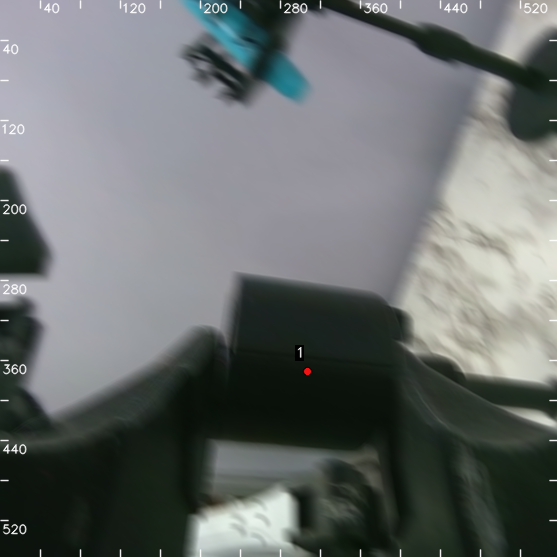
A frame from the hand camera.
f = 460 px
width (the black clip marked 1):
3.8cm
